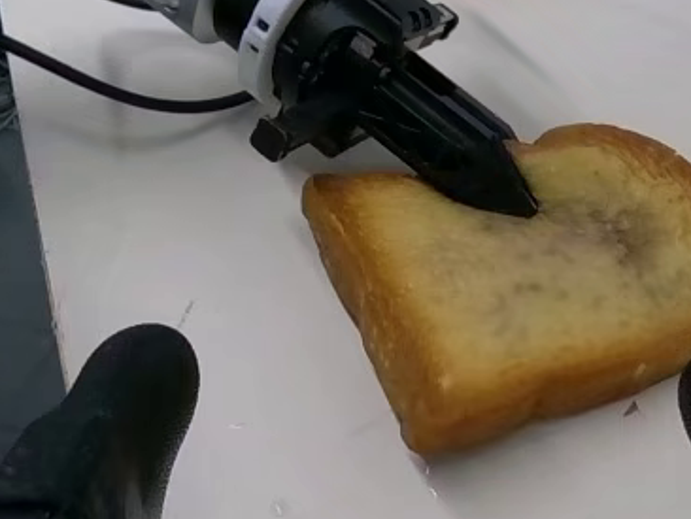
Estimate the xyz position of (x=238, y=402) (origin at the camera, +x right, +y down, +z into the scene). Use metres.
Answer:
(-0.034, 0.047, 0.237)

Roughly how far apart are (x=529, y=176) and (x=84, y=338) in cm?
16.9

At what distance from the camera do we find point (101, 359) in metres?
0.090

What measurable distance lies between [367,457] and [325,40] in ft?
0.460

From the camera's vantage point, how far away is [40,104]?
1.152ft

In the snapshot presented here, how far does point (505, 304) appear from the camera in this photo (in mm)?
227

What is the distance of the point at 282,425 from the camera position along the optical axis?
0.230m

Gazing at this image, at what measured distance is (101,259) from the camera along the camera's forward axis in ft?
0.934

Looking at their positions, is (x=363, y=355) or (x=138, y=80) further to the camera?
(x=138, y=80)

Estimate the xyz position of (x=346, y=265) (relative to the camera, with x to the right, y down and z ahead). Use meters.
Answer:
(0.001, 0.002, 0.251)

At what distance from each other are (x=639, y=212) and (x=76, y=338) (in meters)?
0.201

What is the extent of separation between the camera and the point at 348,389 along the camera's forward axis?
0.237 meters

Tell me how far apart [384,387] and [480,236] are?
0.062 metres

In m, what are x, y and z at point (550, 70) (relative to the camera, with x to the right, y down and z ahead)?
(0.096, -0.087, 0.351)

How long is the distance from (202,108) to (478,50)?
5.32 inches

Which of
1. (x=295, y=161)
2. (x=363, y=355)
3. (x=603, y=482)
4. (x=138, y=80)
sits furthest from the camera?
(x=138, y=80)

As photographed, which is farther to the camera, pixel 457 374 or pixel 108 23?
pixel 108 23

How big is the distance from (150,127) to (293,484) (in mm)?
186

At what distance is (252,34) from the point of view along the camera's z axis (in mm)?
267

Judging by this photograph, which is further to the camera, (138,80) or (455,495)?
(138,80)

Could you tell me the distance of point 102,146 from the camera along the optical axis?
32.9cm

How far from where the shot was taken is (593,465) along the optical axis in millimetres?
212

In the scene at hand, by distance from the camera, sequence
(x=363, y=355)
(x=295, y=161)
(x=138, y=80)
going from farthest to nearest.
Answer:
(x=138, y=80), (x=295, y=161), (x=363, y=355)
